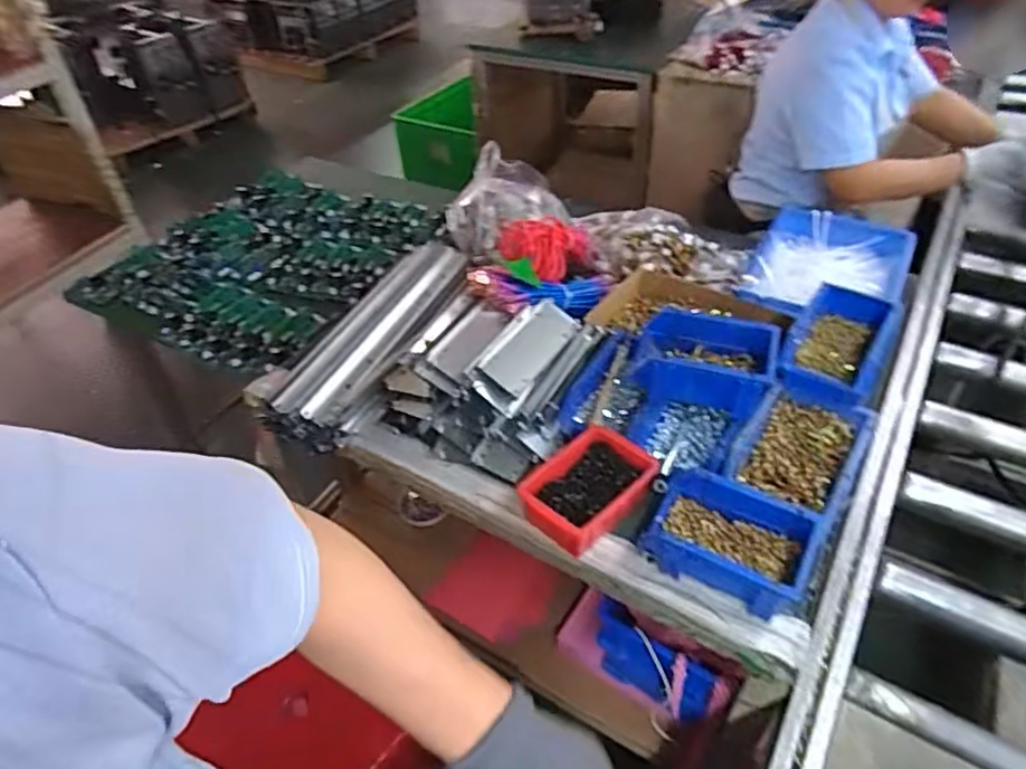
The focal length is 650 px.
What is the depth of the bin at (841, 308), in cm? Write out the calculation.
Endpoints: (788, 330), (891, 359)
True size ~ 13.4 cm
Apparent size = sqrt((891 - 788)**2 + (359 - 330)**2) = 107 px
Distance from the camera = focal length * true size / apparent size = 650 * 13.4 / 107 = 81.4 cm
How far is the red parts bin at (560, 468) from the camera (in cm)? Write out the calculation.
Endpoints: (541, 532), (632, 442)
True size ~ 14.8 cm
Apparent size = sqrt((632 - 541)**2 + (532 - 442)**2) = 128 px
Distance from the camera = focal length * true size / apparent size = 650 * 14.8 / 128 = 75.2 cm
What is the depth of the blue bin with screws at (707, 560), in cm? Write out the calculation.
Endpoints: (659, 507), (811, 579)
True size ~ 17.8 cm
Apparent size = sqrt((811 - 659)**2 + (579 - 507)**2) = 168 px
Distance from the camera = focal length * true size / apparent size = 650 * 17.8 / 168 = 68.9 cm
